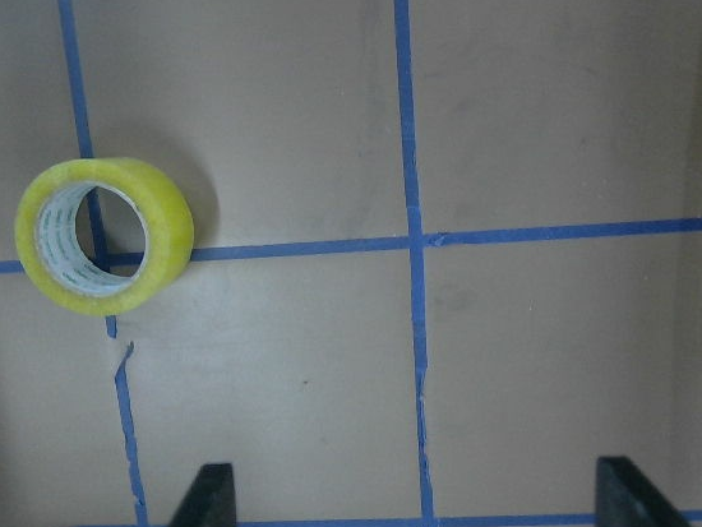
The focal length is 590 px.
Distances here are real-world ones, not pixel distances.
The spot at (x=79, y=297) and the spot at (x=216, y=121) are 16.0 cm apart.
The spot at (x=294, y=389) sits 48.0 cm from the camera.
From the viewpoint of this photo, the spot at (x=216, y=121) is 44.0 cm away.
